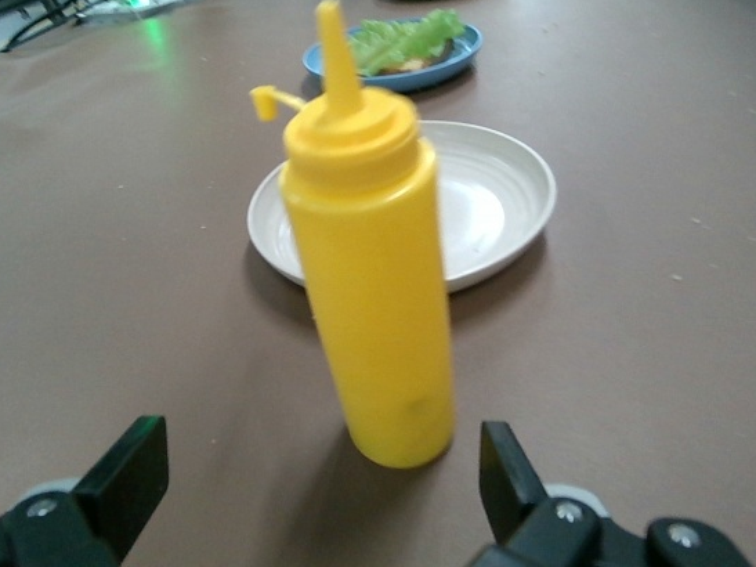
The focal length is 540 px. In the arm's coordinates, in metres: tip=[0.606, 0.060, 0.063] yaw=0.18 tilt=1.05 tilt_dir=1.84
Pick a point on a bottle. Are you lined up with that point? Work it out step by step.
Bottle: pixel (368, 277)
Going straight down, the gripper lands at: (362, 531)
Error right in the image ~ 0.018 m
Error up in the image ~ 0.023 m
Image right, in the arm's axes = (cos(yaw), sin(yaw)) = (cos(0.18), sin(0.18)) = (0.984, 0.179)
Image up, in the arm's axes = (-sin(yaw), cos(yaw)) = (-0.179, 0.984)
Move = error right * image right + error up * image up = 0.018 * (0.984, 0.179) + 0.023 * (-0.179, 0.984) = (0.014, 0.026) m
Goal = tip + move = (0.606, 0.060) + (0.014, 0.026) = (0.620, 0.086) m
Distance to move = sqrt(0.014**2 + 0.026**2) = 0.030 m
Lined up (within 0.02 m)? 0.030 >= 0.02, so no
